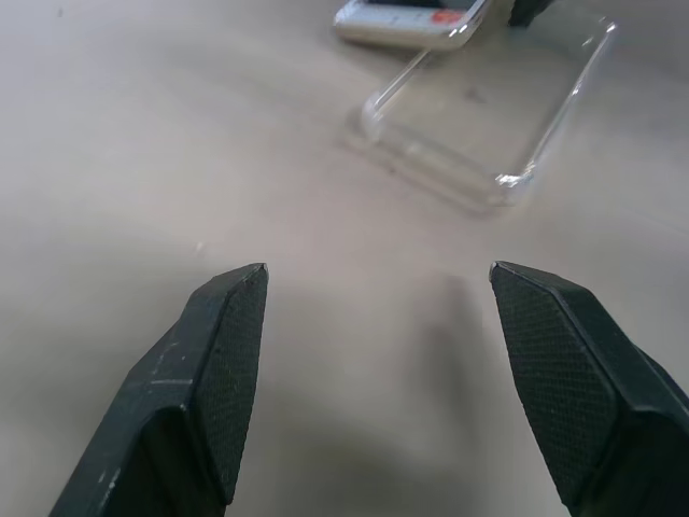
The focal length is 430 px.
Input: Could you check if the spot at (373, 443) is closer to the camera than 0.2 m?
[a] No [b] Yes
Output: b
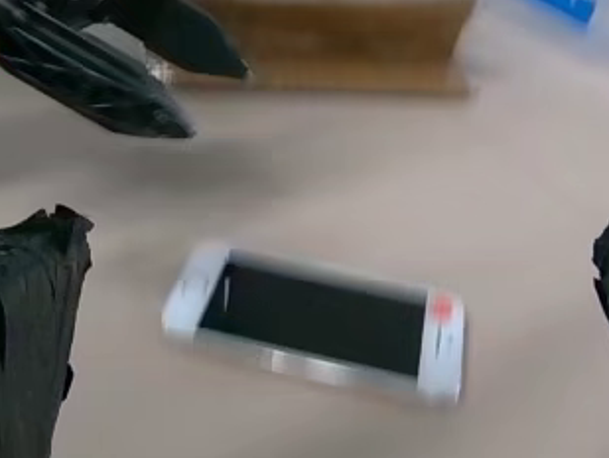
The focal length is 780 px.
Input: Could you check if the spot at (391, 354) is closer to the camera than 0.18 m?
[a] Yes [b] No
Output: b
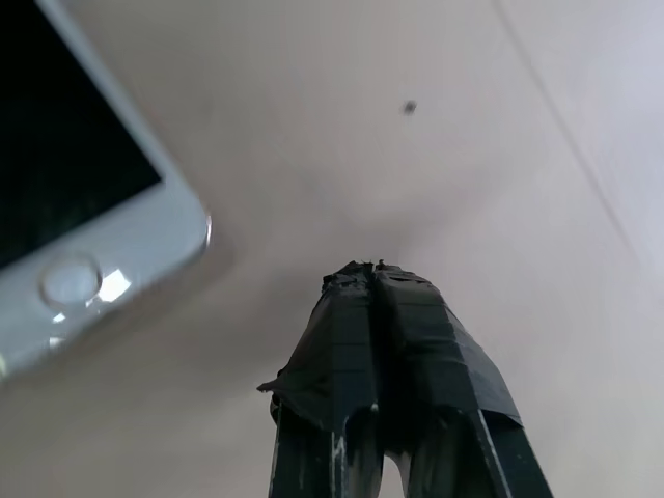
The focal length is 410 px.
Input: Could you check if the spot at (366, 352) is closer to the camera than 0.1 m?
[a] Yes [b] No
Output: a
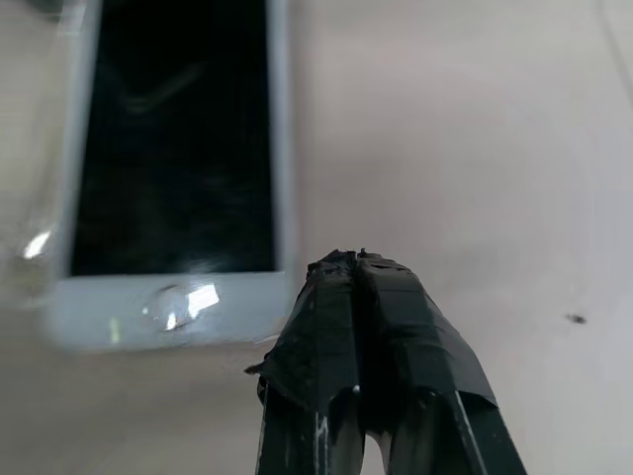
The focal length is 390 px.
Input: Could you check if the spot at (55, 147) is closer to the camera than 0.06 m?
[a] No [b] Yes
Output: a
